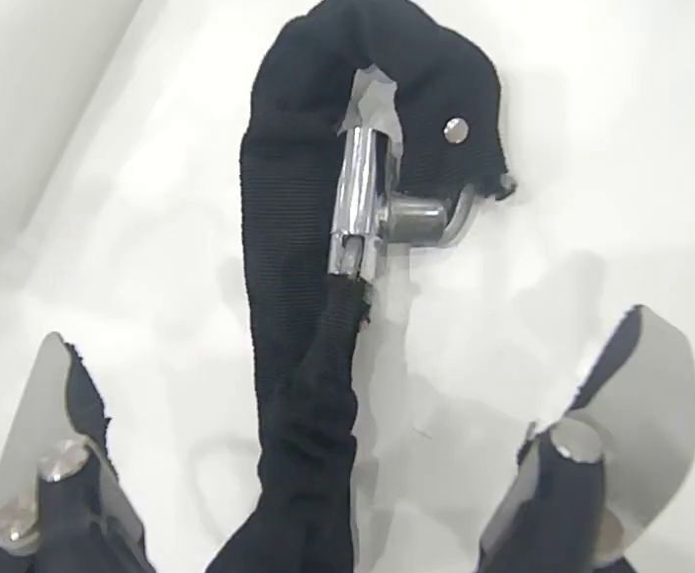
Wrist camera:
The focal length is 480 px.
the depth at pixel [106, 195]?
[1] 40.3 centimeters
[2] 143.6 centimeters
[3] 76.1 centimeters
[4] 21.4 centimeters
4
Estimate how far pixel [214, 337] lies from pixel [426, 172] in the physical scene.
[1] 10.8 centimeters
[2] 6.0 centimeters
1
Between pixel [209, 202] and pixel [106, 195], how far is it?
[1] 5.9 centimeters
[2] 59.7 centimeters
[3] 12.7 centimeters
[4] 27.5 centimeters
1
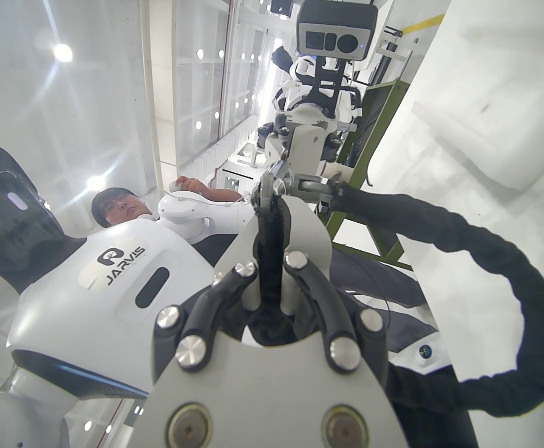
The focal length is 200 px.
the depth at pixel [205, 49]?
[1] 51.2 centimeters
[2] 440.1 centimeters
[3] 214.8 centimeters
[4] 104.8 centimeters
2
Estimate how far pixel [219, 378] lies from pixel [364, 347] in the physical scene.
[1] 6.5 centimeters
[2] 4.3 centimeters
2
Between pixel [487, 322] and pixel [112, 425], how far is it?
[1] 422.3 centimeters
[2] 130.0 centimeters
[3] 234.3 centimeters
[4] 761.1 centimeters
1
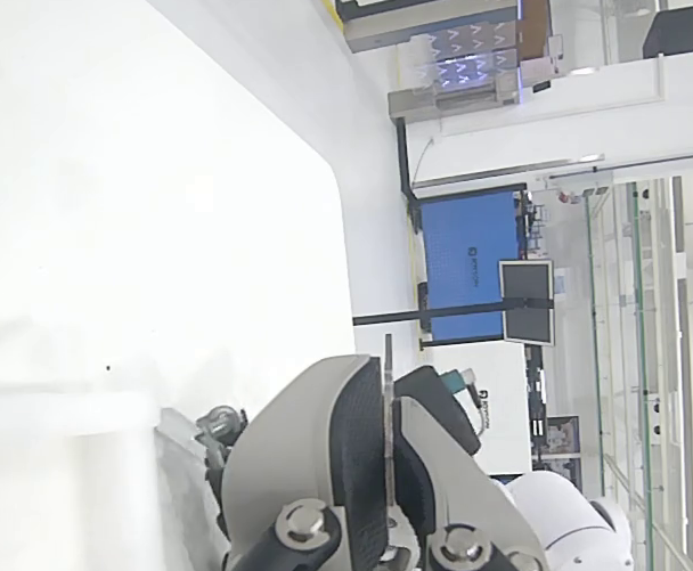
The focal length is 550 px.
the depth at pixel [220, 283]?
[1] 21.3 centimeters
[2] 46.1 centimeters
2
Estimate how far pixel [220, 283] lies from pixel [671, 14] in the physical scene.
[1] 73.1 centimeters
[2] 135.7 centimeters
[3] 251.9 centimeters
[4] 467.6 centimeters
4
Between pixel [329, 97] and pixel [430, 473], how far is it?
[1] 337.5 centimeters
[2] 180.6 centimeters
1
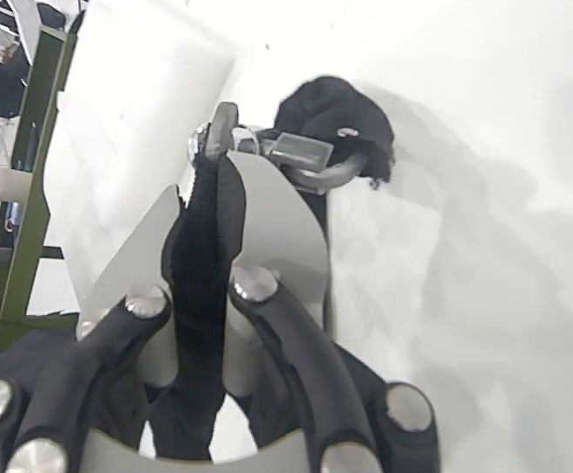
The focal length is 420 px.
the depth at pixel [23, 19]?
[1] 52.6 centimeters
[2] 101.6 centimeters
[3] 27.3 centimeters
[4] 195.9 centimeters
4
Estimate how far pixel [488, 266] lies from pixel [553, 329] in the physical scene.
[1] 2.7 centimeters
[2] 4.6 centimeters
1
Between pixel [516, 142] and pixel [23, 19], how far is it?
[1] 127.9 centimeters
[2] 263.4 centimeters
2
